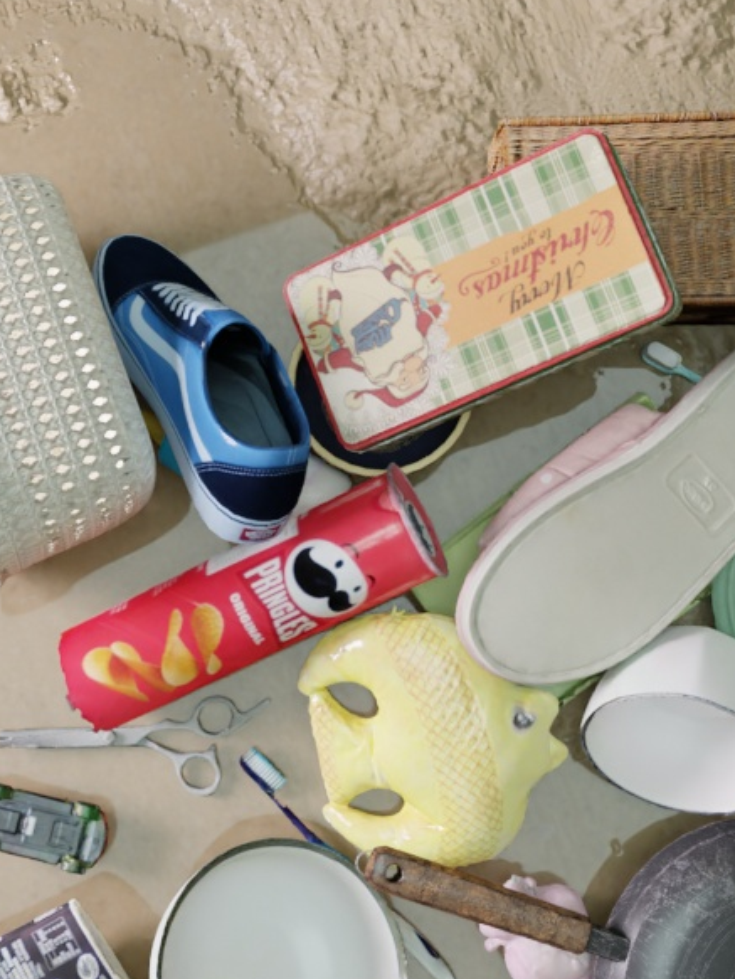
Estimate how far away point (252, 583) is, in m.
0.879
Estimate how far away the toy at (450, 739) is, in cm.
91.6
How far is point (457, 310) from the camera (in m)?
0.844
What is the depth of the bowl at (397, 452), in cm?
95.5
